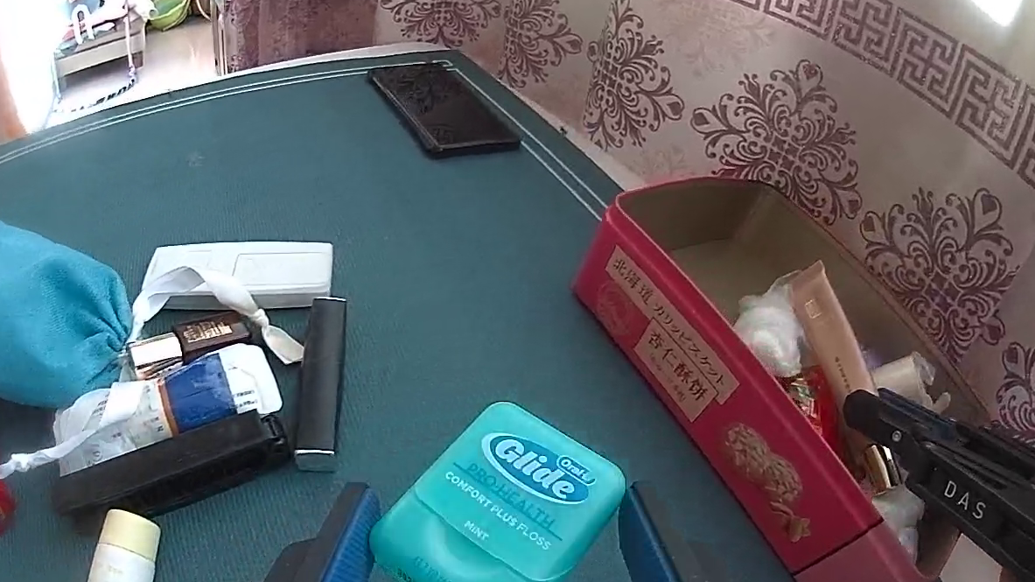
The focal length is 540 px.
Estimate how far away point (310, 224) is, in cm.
30.0
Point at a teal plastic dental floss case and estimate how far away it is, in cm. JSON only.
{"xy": [496, 523], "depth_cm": 10.6}
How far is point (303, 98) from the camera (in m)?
0.40
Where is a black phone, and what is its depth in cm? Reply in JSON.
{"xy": [438, 105], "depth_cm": 40.6}
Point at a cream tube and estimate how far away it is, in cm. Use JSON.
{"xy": [817, 306], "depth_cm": 24.1}
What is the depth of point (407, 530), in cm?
10.6
